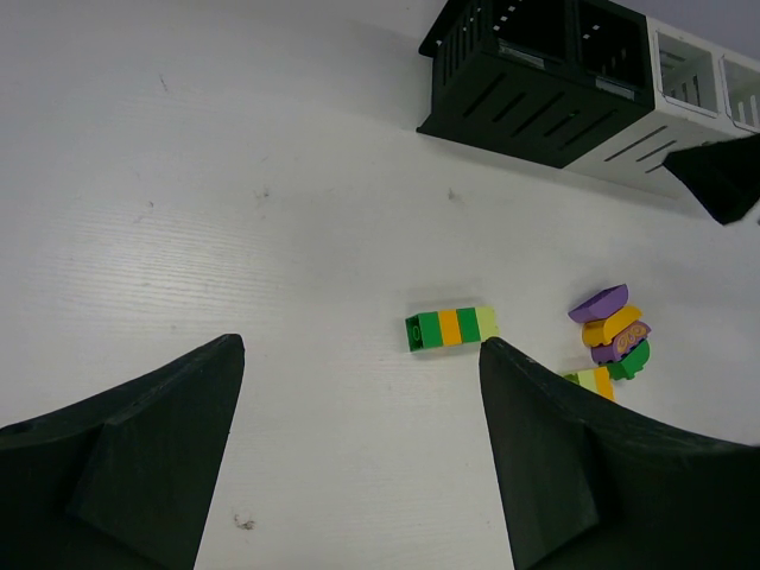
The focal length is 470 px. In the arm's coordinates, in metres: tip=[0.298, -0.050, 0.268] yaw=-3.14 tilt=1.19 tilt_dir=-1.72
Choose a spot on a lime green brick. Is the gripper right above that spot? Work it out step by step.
Lime green brick: pixel (468, 317)
Going straight down, the gripper lands at: (261, 392)
Gap right in the picture ≈ 0.176 m
Gap up in the picture ≈ 0.070 m
Picture right, in the arm's axes = (cos(yaw), sin(yaw)) = (cos(-3.14), sin(-3.14)) = (-1.000, -0.002)
Picture up, in the arm's axes = (-sin(yaw), cos(yaw)) = (0.002, -1.000)
Move = gap right · picture right + gap up · picture up = 0.176 · (-1.000, -0.002) + 0.070 · (0.002, -1.000) = (-0.176, -0.070) m
Goal = tip + move = (0.298, -0.050) + (-0.176, -0.070) = (0.122, -0.120) m
Distance to move = √((-0.176)² + (-0.070)²) = 0.189 m
Lined up (within 0.02 m)? 0.189 ≥ 0.02, so no
